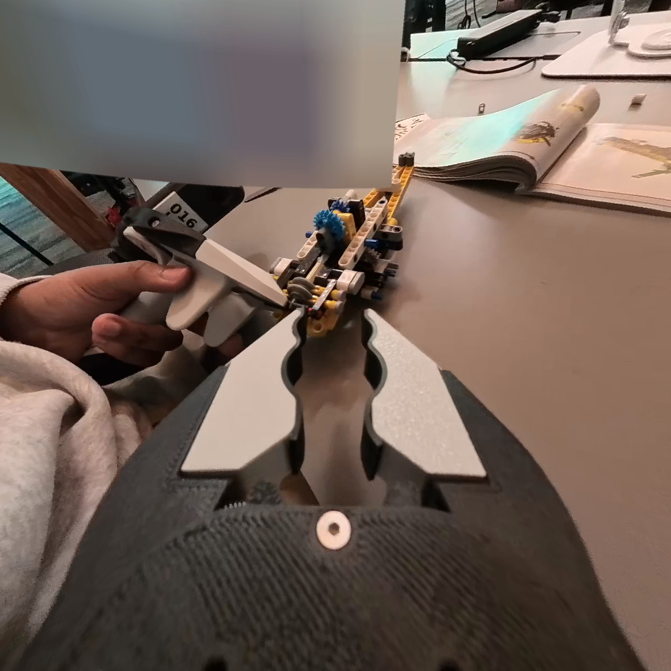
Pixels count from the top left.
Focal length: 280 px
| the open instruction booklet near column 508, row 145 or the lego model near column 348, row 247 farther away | the open instruction booklet |
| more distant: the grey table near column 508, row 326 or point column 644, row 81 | point column 644, row 81 |
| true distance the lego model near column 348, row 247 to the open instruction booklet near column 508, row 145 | 7.4 in |
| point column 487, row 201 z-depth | 9.9 in |
